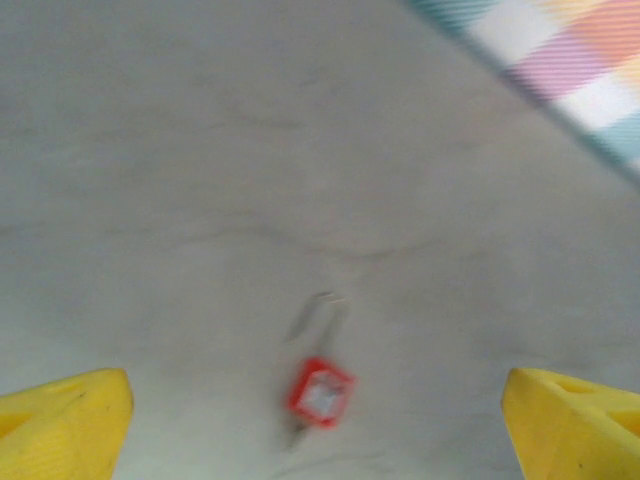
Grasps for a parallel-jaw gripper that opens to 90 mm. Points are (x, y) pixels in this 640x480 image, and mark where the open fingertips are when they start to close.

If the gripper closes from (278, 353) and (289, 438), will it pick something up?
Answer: No

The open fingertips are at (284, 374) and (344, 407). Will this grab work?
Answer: Yes

